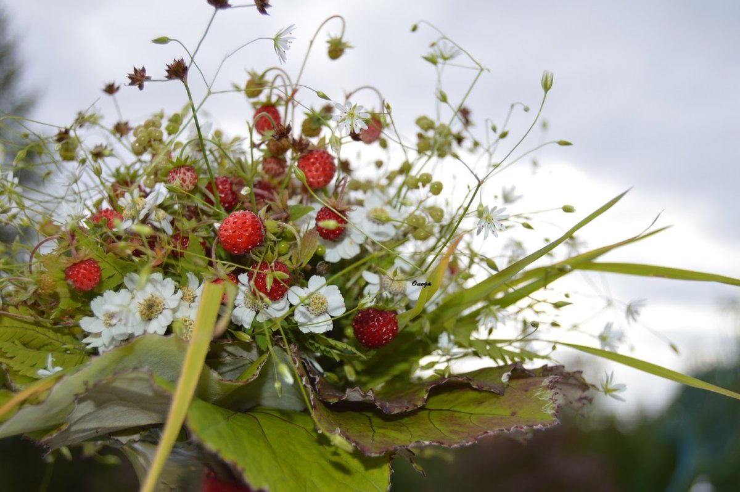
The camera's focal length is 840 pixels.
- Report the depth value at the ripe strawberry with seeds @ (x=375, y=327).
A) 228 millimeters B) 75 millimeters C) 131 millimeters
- A
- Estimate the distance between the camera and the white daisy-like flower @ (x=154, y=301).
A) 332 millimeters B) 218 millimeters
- B
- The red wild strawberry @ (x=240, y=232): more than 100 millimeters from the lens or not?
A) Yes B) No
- A
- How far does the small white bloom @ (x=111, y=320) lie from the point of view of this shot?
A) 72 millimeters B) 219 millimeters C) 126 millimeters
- B
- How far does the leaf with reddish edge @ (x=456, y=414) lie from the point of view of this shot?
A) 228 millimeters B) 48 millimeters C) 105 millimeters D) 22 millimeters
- A
